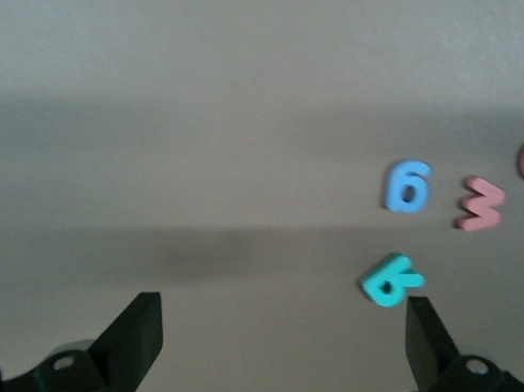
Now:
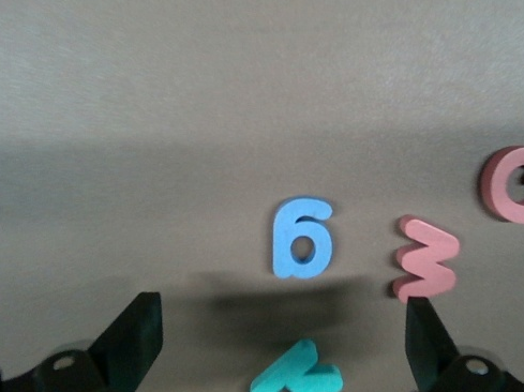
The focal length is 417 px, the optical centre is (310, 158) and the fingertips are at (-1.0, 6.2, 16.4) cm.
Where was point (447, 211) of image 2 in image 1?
[497, 173]
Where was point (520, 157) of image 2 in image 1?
out of view
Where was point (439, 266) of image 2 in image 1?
[490, 209]
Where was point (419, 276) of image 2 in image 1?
[477, 215]
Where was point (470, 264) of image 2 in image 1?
[510, 209]
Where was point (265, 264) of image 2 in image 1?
[379, 201]
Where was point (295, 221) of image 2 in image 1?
[405, 175]
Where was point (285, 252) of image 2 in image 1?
[396, 195]
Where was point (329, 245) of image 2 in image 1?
[426, 192]
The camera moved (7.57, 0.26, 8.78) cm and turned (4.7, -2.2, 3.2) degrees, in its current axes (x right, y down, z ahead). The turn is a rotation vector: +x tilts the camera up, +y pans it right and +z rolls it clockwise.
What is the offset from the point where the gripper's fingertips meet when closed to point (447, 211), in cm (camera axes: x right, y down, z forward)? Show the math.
In image 1: (497, 173)
Lens distortion: small
Without the rotation = (497, 173) rotated by (-4.7, 2.2, -3.2) degrees = (519, 197)
Shift in x = 519 - 447 = 72 px
Pixels from centre = 519 - 310 = 209 px
Depth = (focal length * move right - pixels from centre * move ahead) / shift = (417 * 7.57 - 209 * 8.78) / 72 = (3156.69 - 1835.02) / 72 = 1321.67 / 72 = 18.4 cm
Right of the camera = (x - centre x) * depth / focal length = (447 - 310) * 18.4 / 417 = 6.0 cm
Down from the camera = (y - centre y) * depth / focal length = (211 - 158) * 18.4 / 417 = 2.3 cm
Offset = (right, down, depth) - fingertips = (6.0, 2.3, 18.4) - (-1.0, 6.2, 16.4) = (7.0, -3.9, 2.0) cm
Is that point where the fingertips would close? no
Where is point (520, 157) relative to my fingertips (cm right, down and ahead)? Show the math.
In image 1: out of view, so can't triangulate
Estimated depth ~ 17.1 cm
Right of the camera = (x - centre x) * depth / focal length = (520 - 310) * 17.1 / 417 = 8.6 cm
Down from the camera = (y - centre y) * depth / focal length = (157 - 158) * 17.1 / 417 = 0.0 cm
Offset = (right, down, depth) - fingertips = (8.6, 0.0, 17.1) - (-1.0, 6.2, 16.4) = (9.6, -6.2, 0.7) cm
Is that point where the fingertips would close? no
